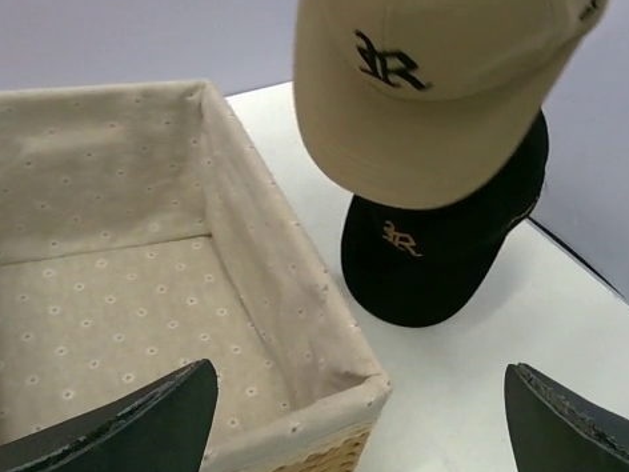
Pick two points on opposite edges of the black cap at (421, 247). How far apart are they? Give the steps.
True size ≈ 22.1 cm
Opposite edges: (347, 282), (538, 195)
Size in the image = √((538 − 347)² + (282 − 195)²) = 210 px
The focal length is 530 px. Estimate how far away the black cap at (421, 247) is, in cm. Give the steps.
Distance from the camera = focal length × true size ÷ size in the image = 530 × 22.1 ÷ 210 = 55.8 cm
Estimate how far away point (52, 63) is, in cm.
58.0
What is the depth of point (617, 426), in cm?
9.6
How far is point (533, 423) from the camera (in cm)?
12.3
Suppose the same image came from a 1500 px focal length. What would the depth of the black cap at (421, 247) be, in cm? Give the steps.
Distance from the camera = focal length × true size ÷ size in the image = 1500 × 22.1 ÷ 210 = 157.9 cm
